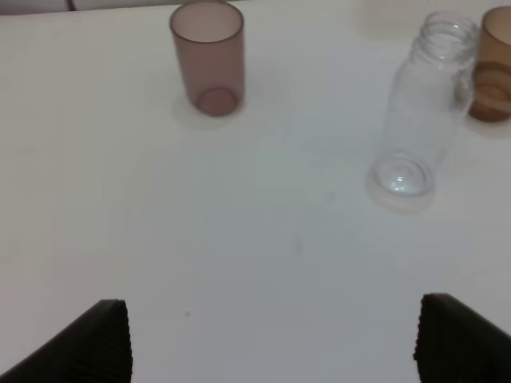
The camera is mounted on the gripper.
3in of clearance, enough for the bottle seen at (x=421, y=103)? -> Yep.
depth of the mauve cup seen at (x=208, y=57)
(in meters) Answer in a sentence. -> The mauve cup seen at (x=208, y=57) has a depth from the camera of 0.456m.
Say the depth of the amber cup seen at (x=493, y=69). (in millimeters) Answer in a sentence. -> The range from the camera to the amber cup seen at (x=493, y=69) is 473mm.
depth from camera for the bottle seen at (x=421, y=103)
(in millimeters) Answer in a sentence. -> The bottle seen at (x=421, y=103) has a depth from the camera of 386mm.
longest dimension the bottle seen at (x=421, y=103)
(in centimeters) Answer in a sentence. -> A ruler laid along the bottle seen at (x=421, y=103) would read about 17.0cm.
